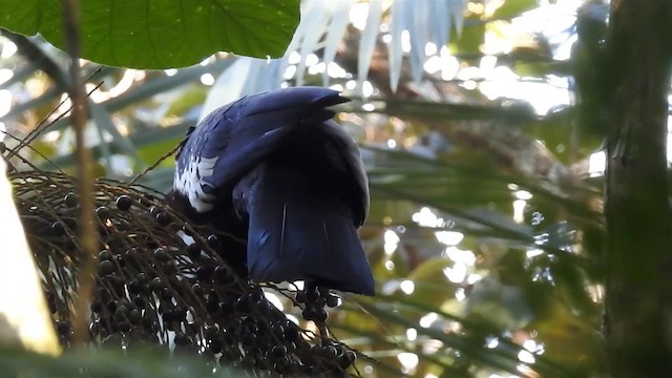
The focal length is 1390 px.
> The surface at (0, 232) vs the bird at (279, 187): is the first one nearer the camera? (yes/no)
yes
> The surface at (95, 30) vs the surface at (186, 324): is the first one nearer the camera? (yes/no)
no
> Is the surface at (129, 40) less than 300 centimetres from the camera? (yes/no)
yes
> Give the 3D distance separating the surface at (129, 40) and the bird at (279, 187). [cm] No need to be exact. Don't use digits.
twenty-four centimetres
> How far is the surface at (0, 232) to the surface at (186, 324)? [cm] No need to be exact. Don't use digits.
thirty-five centimetres
